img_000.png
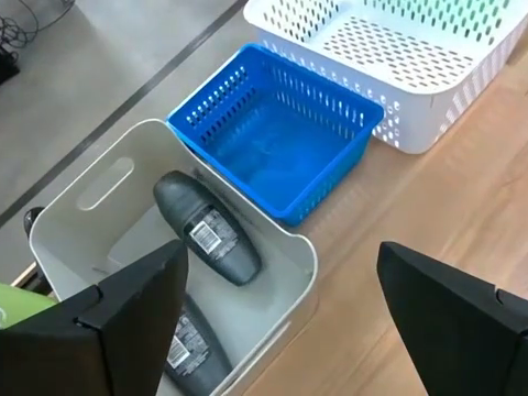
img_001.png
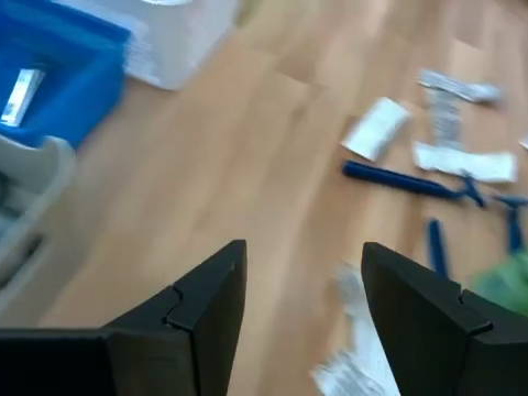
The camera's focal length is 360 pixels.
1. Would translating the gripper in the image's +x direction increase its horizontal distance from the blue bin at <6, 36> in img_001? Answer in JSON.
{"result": true}
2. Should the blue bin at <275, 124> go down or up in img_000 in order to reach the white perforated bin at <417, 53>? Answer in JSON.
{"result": "up"}
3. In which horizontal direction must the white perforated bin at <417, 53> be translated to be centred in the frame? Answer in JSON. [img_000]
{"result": "left"}
